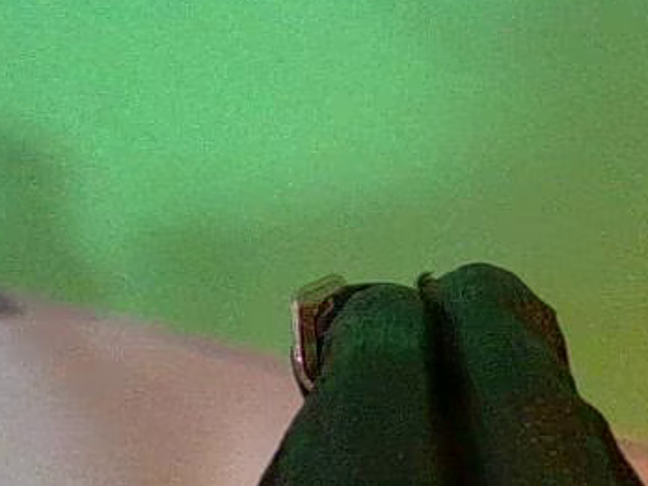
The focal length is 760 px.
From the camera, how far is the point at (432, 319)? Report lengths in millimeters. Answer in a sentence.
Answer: The camera is separated from the point at (432, 319) by 87 mm.
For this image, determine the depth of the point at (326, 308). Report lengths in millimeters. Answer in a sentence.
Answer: The distance from the camera to the point at (326, 308) is 102 mm.
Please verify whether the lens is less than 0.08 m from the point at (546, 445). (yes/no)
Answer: Yes
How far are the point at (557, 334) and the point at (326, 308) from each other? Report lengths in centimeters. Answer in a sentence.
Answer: From the point at (557, 334) to the point at (326, 308) it is 3.1 cm.
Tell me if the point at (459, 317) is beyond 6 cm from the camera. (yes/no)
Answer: Yes
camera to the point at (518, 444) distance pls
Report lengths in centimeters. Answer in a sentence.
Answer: The z-distance from the camera to the point at (518, 444) is 6.2 cm.
